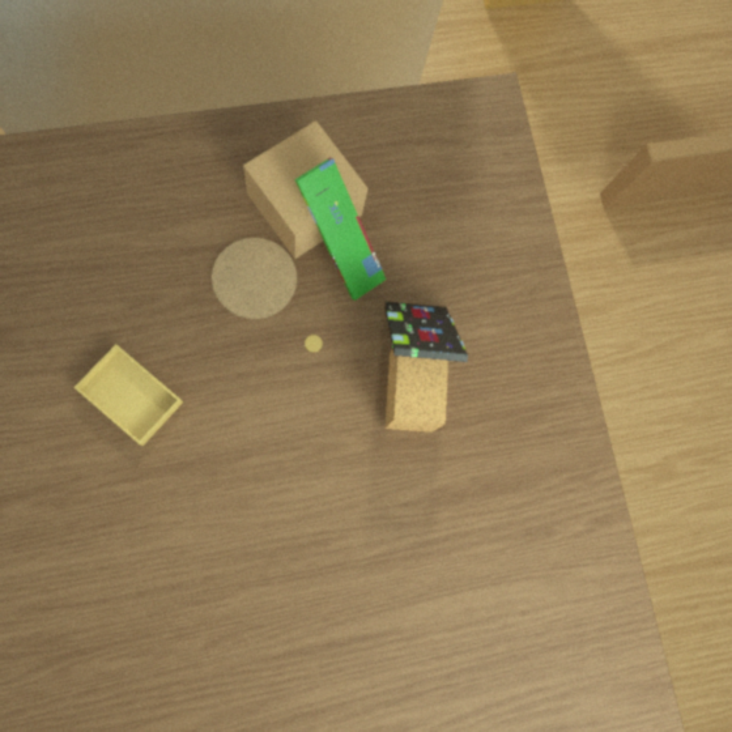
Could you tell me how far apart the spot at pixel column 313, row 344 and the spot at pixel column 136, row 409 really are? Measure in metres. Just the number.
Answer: 0.21
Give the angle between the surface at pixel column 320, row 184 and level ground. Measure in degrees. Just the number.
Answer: 44
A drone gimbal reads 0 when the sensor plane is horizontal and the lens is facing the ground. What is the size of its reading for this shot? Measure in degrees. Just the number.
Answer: 13
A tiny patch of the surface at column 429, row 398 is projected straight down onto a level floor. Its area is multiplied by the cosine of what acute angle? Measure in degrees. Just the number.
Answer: 0
